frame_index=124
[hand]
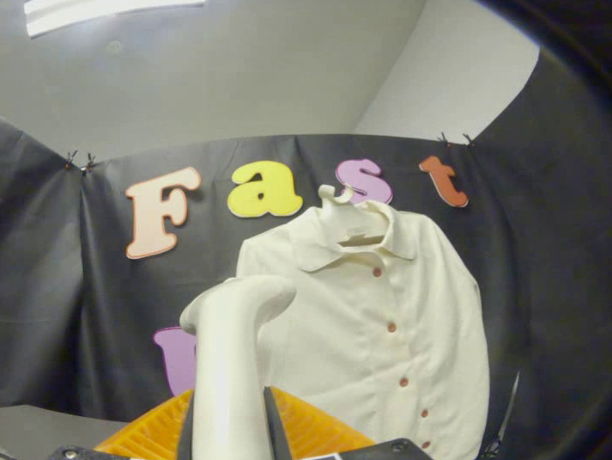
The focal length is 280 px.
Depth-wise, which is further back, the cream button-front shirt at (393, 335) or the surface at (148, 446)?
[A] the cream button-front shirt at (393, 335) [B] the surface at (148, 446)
[A]

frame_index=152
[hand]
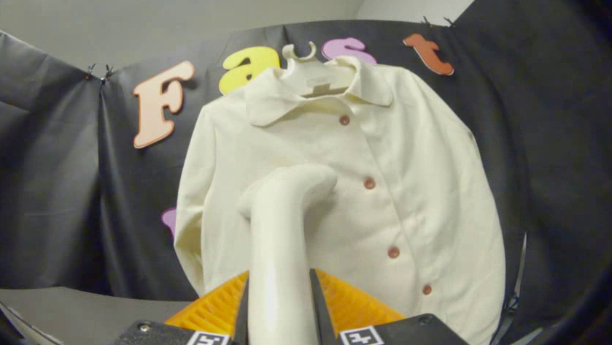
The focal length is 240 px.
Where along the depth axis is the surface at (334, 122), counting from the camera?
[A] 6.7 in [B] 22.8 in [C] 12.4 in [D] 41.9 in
[C]

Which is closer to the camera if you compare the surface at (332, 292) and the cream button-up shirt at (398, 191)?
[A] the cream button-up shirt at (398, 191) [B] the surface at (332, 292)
[B]

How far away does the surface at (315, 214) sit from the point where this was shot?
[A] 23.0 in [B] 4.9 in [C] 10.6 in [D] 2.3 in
[C]

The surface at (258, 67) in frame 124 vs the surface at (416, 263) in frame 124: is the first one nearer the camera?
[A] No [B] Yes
[A]

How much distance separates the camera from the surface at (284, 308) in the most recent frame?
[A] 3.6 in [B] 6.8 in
[A]

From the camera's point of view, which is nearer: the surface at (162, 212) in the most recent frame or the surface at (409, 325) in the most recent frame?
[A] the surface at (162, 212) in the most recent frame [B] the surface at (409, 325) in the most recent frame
[B]

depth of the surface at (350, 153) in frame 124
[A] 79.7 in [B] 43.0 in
[B]

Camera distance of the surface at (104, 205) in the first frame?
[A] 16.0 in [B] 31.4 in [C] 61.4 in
[B]

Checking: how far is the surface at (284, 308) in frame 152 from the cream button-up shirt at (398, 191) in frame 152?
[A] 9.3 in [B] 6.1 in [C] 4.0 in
[A]

